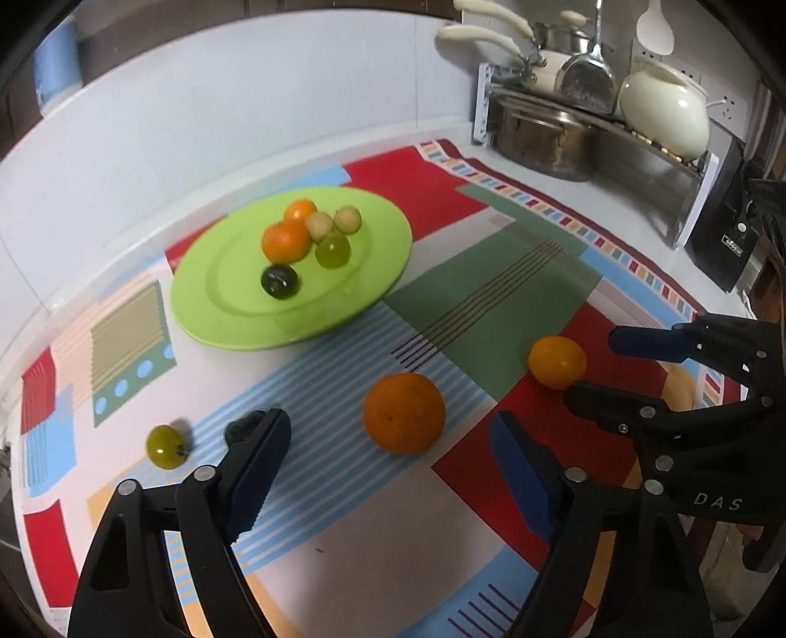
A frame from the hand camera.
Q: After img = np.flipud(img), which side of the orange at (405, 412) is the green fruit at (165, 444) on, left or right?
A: left
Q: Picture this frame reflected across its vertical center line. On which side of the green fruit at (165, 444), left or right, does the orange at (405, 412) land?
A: left
